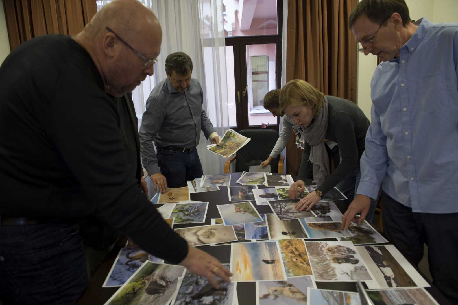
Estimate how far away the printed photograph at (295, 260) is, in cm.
105.0
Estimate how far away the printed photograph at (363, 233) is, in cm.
119.6
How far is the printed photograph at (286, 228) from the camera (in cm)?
127.9
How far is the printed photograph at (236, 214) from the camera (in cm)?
147.9
